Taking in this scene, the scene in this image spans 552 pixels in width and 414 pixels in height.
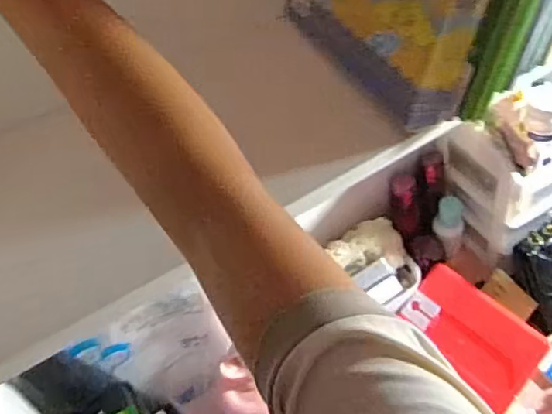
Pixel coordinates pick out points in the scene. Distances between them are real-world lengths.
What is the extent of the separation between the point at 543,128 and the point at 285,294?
57.2 centimetres

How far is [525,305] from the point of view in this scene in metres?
0.820

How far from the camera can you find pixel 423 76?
41.9cm

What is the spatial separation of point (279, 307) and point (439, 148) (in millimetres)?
642

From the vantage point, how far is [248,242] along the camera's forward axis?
29.3 cm

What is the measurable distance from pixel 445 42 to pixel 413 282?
54.0 centimetres

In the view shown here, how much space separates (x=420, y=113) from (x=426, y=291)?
18.92 inches

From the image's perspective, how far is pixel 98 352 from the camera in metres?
0.705

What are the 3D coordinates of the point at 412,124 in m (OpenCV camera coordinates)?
(0.110, -0.066, 0.444)

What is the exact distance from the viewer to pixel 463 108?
0.446 metres

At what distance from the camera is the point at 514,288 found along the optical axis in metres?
0.832

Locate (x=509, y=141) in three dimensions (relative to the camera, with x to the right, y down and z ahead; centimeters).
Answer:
(31.2, -8.6, 72.5)

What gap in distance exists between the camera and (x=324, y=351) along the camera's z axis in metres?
0.261

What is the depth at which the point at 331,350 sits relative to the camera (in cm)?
26.0

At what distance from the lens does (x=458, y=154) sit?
0.849 metres

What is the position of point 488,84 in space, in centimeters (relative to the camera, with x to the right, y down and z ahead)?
(16.9, -9.6, 42.9)

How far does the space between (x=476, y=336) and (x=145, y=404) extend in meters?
0.432
